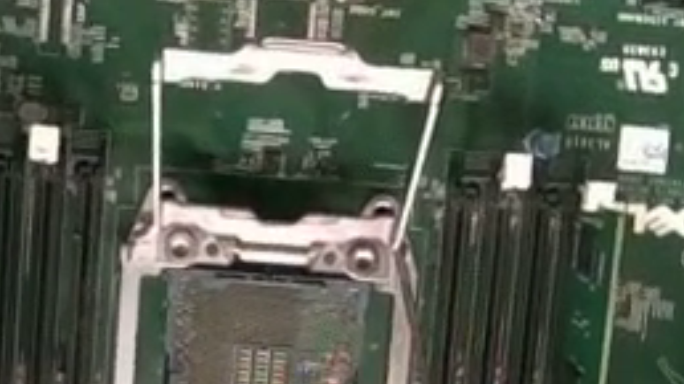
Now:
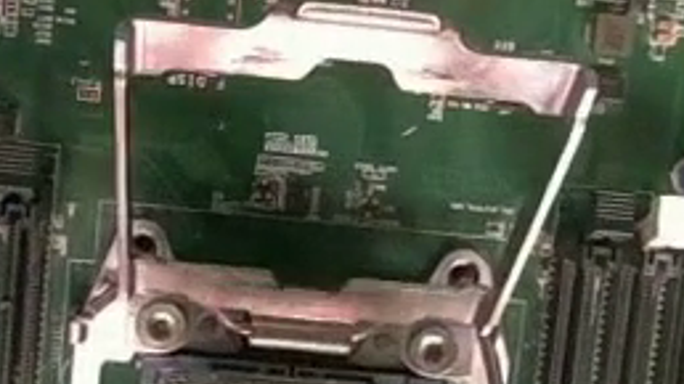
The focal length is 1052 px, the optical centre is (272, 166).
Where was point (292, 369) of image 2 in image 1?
[270, 277]
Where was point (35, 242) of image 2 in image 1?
[96, 194]
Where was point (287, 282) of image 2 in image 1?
[264, 217]
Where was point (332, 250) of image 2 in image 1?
[294, 195]
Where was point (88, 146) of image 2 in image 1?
[129, 130]
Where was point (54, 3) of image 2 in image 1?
[104, 35]
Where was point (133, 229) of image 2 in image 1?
[162, 185]
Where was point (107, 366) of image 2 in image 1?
[144, 278]
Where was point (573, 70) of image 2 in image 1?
[428, 74]
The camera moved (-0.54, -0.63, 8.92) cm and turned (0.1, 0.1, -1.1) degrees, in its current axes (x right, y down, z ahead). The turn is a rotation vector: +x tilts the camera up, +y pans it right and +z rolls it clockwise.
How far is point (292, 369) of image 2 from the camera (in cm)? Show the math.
Same point in image 1: (270, 277)
Lens distortion: small
With the camera's turn undone = (270, 277) rotated by (-0.1, -0.1, 1.1) degrees = (266, 279)
Shift in y = 279 - 369 = -90 px
Pixels from centre = 279 - 166 = 113 px
Depth = (focal length * move down - pixels from centre * move ahead) / shift = (1052 * (-0.63) - 113 * 8.92) / (-90) = (-662.76 - 1007.96) / (-90) = -1670.72 / (-90) = 18.6 cm
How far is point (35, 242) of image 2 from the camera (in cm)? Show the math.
Same point in image 1: (96, 194)
Lens distortion: small
With the camera's turn undone = (96, 194) rotated by (-0.1, -0.1, 1.1) degrees = (94, 192)
Shift in x = 94 - 35 = 59 px
Pixels from centre = 94 - 272 = -178 px
Depth = (focal length * move right - pixels from centre * move ahead) / shift = (1052 * (-0.54) - (-178) * 8.92) / 59 = (-568.08 - (-1587.76)) / 59 = 1019.68 / 59 = 17.3 cm
